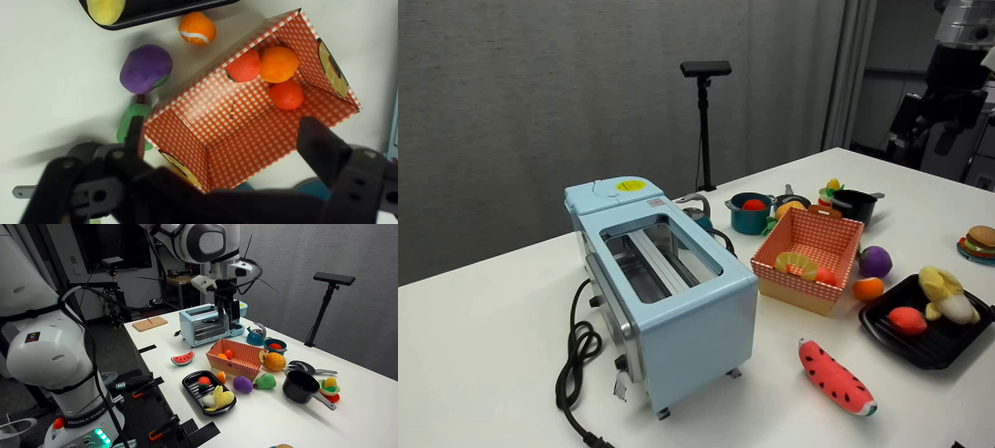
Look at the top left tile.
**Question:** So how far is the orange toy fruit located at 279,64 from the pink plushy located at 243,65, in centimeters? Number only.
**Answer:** 5.4

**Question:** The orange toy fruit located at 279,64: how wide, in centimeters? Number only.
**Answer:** 5.5

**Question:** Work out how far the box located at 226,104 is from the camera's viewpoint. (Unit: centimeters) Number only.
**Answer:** 49.3

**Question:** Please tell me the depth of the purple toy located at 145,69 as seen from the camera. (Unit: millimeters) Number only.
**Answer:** 410

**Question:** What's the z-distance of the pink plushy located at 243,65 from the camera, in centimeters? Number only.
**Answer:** 41.5

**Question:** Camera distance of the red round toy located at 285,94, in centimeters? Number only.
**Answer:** 43.8

